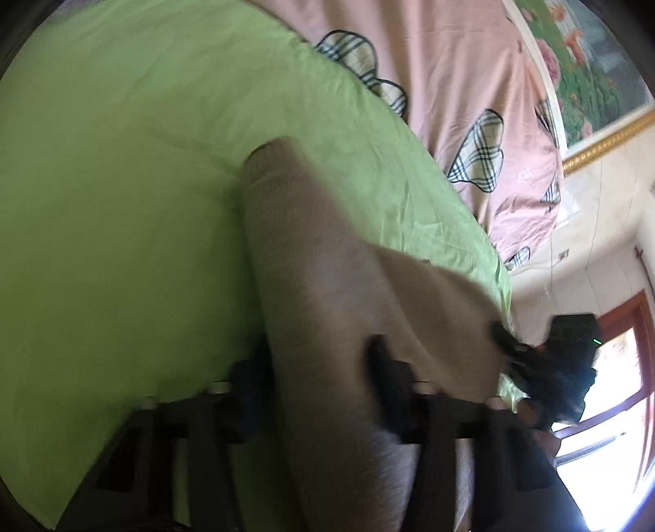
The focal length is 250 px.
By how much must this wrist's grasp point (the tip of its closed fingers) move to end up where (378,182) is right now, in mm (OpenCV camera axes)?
(65, -143, 142)

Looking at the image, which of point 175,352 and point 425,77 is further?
point 425,77

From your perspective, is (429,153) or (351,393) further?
(429,153)

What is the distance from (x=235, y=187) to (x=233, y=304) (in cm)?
6.7

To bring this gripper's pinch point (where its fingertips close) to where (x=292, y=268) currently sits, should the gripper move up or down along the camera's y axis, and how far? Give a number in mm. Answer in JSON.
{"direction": "up", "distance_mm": 38}

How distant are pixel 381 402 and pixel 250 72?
251 mm

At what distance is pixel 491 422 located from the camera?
0.058 m

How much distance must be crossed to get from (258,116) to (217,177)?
0.076 meters

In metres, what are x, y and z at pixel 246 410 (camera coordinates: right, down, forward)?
(-0.024, 0.042, 0.070)

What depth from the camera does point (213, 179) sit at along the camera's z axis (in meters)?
0.123

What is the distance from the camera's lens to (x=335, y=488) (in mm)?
66

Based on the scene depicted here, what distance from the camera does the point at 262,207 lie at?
124mm

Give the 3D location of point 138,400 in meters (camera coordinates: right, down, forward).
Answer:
(-0.069, 0.046, 0.069)

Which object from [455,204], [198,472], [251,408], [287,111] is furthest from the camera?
[455,204]

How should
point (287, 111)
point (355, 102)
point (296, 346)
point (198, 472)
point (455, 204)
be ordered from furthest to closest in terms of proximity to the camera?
point (455, 204) > point (355, 102) > point (287, 111) > point (296, 346) > point (198, 472)

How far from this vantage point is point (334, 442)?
0.075 meters

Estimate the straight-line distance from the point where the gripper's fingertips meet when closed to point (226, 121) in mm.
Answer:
153

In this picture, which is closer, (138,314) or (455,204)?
(138,314)

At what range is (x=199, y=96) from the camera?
12.4 cm

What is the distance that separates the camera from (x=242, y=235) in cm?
12.9

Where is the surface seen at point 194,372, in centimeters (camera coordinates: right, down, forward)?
(-5.2, 3.9, 8.9)

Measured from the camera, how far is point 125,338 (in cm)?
7.2

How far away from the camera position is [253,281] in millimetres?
126

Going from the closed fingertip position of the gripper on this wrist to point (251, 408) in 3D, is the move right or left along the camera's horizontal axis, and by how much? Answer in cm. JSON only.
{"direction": "left", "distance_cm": 2.3}

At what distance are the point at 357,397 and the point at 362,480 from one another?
32mm

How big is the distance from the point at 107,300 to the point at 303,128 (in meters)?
0.198

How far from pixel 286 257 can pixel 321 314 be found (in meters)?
0.030
